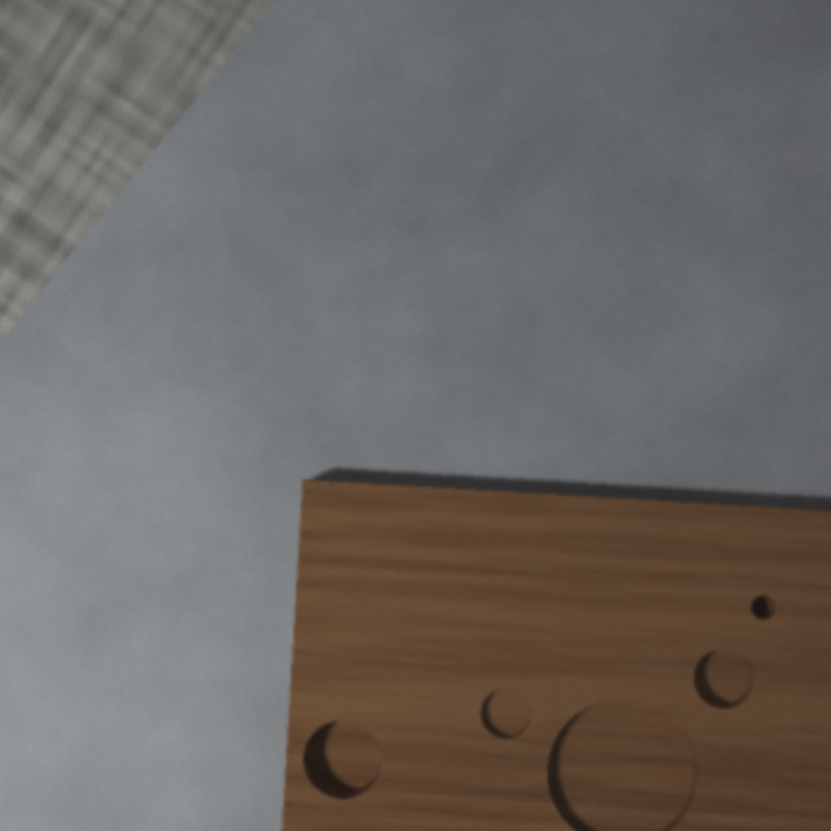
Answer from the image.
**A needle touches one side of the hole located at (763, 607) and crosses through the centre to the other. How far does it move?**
Around 8 millimetres.

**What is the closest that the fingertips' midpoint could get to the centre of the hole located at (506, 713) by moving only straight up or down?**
Around 32 millimetres.

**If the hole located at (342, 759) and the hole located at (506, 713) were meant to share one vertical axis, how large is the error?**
Around 56 millimetres.

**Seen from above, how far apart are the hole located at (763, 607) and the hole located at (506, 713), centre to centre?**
Around 90 millimetres.

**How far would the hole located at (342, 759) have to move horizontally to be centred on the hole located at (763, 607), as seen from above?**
Around 146 millimetres.

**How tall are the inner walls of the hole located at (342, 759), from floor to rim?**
Around 12 millimetres.

